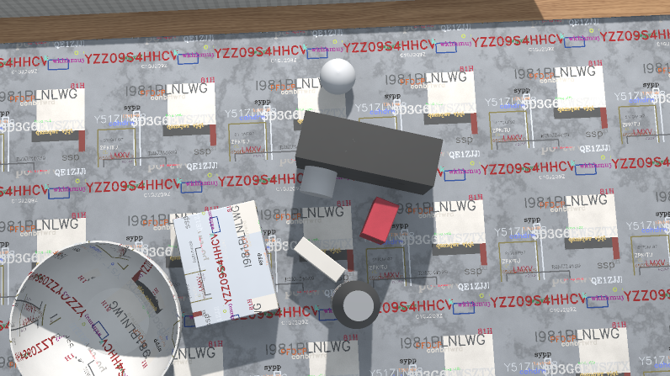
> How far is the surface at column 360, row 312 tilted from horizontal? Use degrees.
0 deg
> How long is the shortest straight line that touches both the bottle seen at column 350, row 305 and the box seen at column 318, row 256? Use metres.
0.005 meters
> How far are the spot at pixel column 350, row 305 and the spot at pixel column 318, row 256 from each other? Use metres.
0.123 meters
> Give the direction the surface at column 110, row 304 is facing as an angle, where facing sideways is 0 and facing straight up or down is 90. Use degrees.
90 deg
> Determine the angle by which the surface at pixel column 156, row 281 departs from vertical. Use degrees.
36 deg
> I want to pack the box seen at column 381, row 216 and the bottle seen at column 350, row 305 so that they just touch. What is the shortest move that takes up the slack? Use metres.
0.050 meters
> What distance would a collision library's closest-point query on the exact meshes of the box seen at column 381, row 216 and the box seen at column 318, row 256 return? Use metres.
0.042 meters
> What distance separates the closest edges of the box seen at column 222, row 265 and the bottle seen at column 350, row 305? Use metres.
0.059 meters
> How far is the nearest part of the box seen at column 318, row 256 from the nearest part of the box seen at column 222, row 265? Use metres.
0.031 meters
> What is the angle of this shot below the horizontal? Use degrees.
83 deg
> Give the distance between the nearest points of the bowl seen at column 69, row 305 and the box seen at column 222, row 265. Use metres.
0.015 meters
